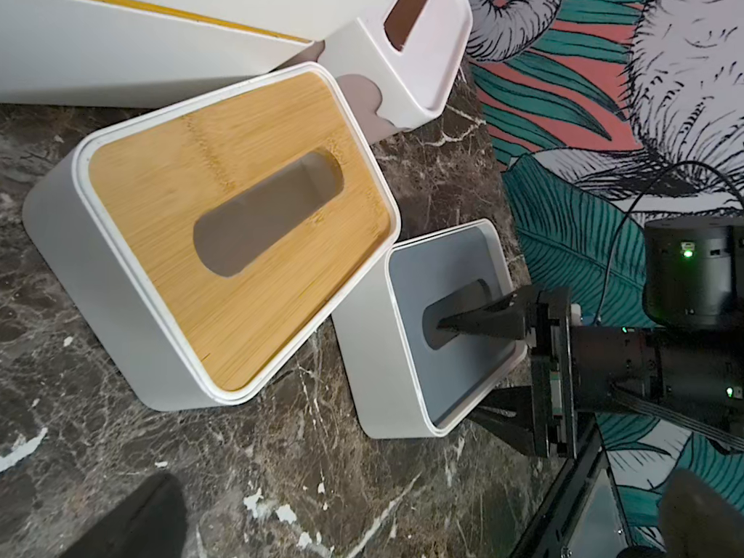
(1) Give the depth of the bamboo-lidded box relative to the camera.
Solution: 229 millimeters
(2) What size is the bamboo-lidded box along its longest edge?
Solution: 185 millimeters
